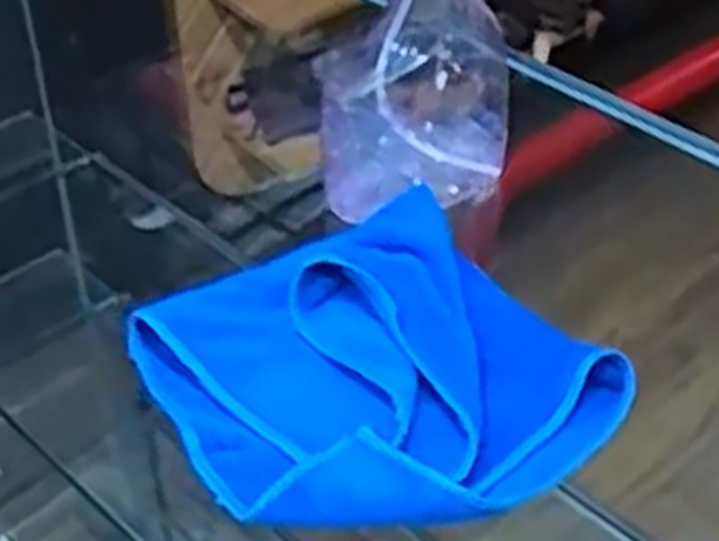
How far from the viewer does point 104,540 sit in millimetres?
1750

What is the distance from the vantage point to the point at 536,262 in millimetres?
2416

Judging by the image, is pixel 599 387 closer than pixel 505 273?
Yes

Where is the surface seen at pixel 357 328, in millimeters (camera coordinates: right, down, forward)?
(-1, 26, 589)

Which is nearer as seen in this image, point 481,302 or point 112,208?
point 481,302

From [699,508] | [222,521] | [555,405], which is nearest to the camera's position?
[555,405]

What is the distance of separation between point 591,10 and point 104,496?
1458 mm

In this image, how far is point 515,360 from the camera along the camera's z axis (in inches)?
22.52

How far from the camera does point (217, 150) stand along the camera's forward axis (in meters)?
2.220

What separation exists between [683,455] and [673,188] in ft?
1.756

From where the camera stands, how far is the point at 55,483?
1.522m

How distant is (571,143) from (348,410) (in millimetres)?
1788

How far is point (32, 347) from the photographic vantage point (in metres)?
1.508

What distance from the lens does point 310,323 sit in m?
0.599

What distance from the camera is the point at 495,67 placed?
26.19 inches

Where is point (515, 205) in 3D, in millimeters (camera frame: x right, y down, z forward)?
(278, -116, 2327)

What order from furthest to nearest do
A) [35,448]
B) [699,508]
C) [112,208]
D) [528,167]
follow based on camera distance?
[528,167]
[699,508]
[112,208]
[35,448]

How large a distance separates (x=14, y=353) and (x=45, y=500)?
0.596 feet

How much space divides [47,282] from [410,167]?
865 mm

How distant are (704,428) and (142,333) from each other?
5.657 ft

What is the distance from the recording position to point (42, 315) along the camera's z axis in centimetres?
148.2

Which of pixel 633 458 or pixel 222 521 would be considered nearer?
pixel 222 521

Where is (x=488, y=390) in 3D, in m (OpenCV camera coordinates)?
(0.055, 0.051, 0.559)
